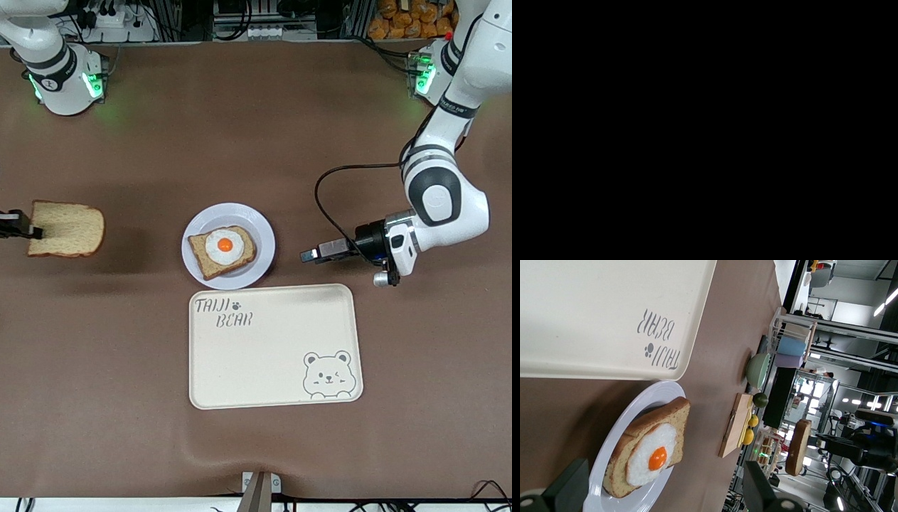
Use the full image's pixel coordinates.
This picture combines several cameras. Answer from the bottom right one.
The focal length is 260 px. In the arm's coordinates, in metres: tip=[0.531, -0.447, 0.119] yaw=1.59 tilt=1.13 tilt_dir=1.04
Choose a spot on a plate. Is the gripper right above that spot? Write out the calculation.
Plate: at (610, 509)
Where the gripper would land: (536, 412)
Gap right in the image ~ 0.027 m
Gap up in the image ~ -0.172 m
Image right, in the arm's axes = (cos(yaw), sin(yaw)) = (cos(1.59), sin(1.59)) = (-0.019, 1.000)
Image up, in the arm's axes = (-sin(yaw), cos(yaw)) = (-1.000, -0.019)
Move = gap right * image right + gap up * image up = 0.027 * (-0.019, 1.000) + (-0.172) * (-1.000, -0.019) = (0.171, 0.030) m
New position = tip + move = (0.531, -0.447) + (0.171, 0.030) = (0.702, -0.417) m
Distance to move = sqrt(0.171**2 + 0.030**2) = 0.174 m
Lined up (within 0.02 m)? 0.174 >= 0.02, so no
